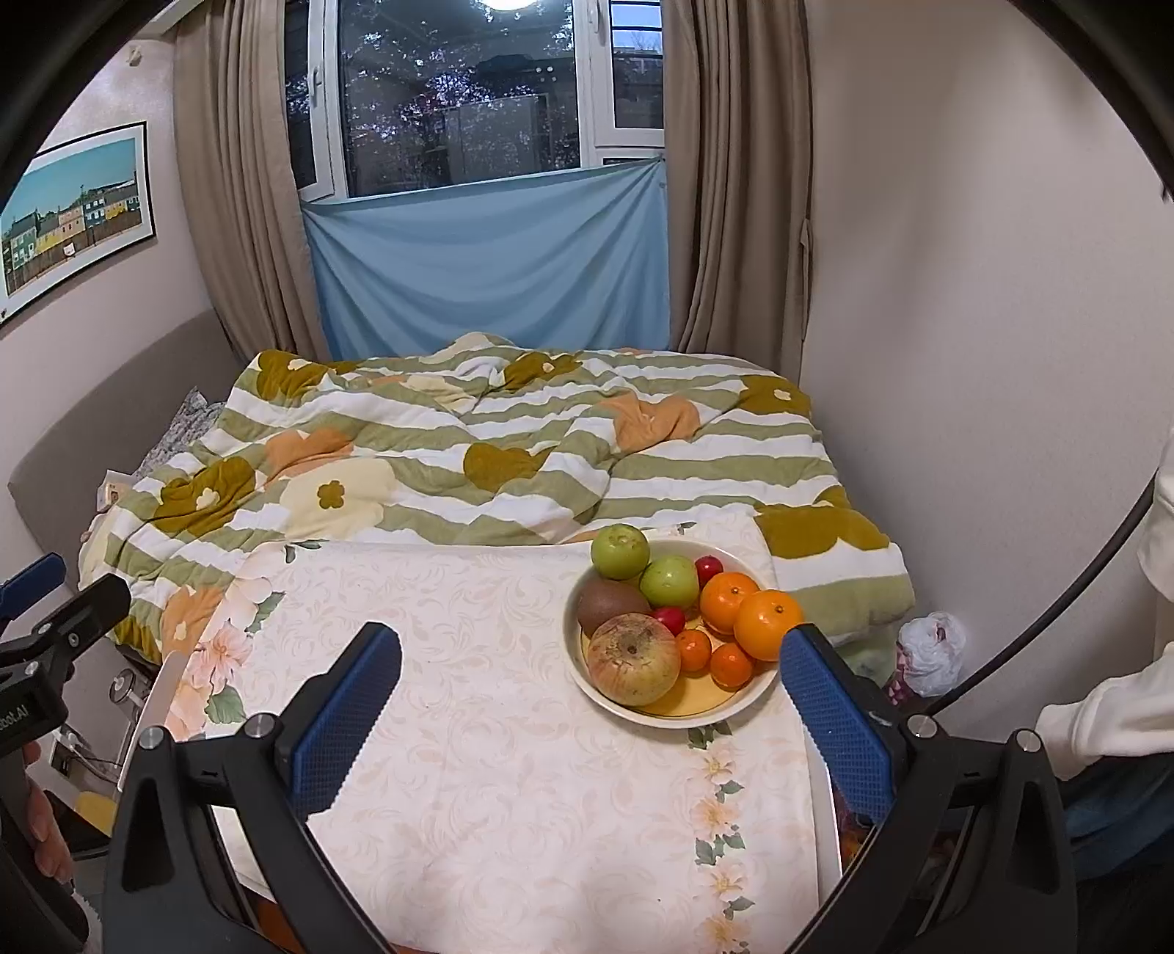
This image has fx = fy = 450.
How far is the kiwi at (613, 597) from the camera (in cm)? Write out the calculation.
Real span: about 5.6 cm
Endpoints: (576, 613), (635, 588)
Span in the image = sqrt((635 - 576)^2 + (613 - 588)^2) = 64 px
Depth = focal length * real span / span in the image = 450 * 5.6 / 64 = 39.4 cm
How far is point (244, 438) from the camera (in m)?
0.978
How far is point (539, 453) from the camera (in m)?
0.925
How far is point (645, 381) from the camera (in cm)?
116.3
